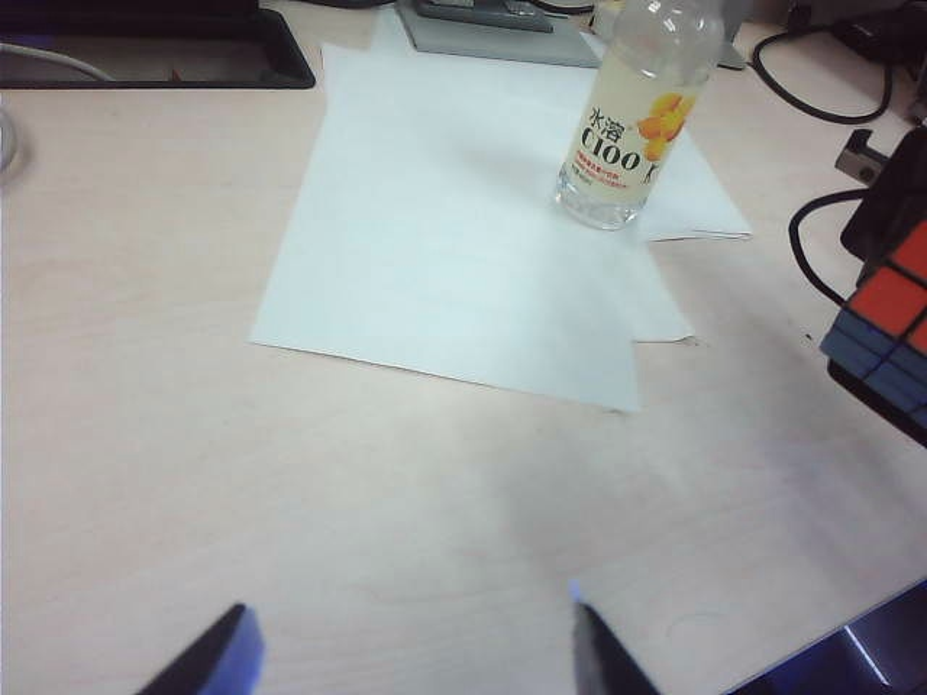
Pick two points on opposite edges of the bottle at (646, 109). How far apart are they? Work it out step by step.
True span ≈ 5.8 cm
Edges: (593, 90), (683, 123)
Apparent span = sqrt((683 - 593)^2 + (123 - 90)^2) = 96 px
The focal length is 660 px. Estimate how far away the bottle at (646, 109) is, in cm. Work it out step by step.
Distance from the camera = focal length * true span / apparent span = 660 * 5.8 / 96 = 39.9 cm
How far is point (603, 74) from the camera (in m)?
0.404
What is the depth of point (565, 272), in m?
0.422
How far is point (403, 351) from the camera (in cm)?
34.8
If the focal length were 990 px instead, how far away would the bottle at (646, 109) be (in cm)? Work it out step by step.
Distance from the camera = focal length * true span / apparent span = 990 * 5.8 / 96 = 59.8 cm
